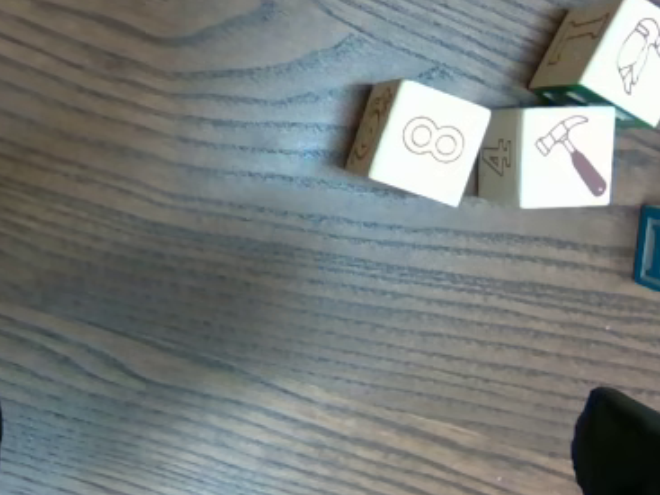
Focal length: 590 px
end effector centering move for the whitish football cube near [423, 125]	Right 5 cm; up 2 cm
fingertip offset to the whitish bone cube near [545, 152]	Right 9 cm; up 1 cm; forward 10 cm
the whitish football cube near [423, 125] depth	17 cm
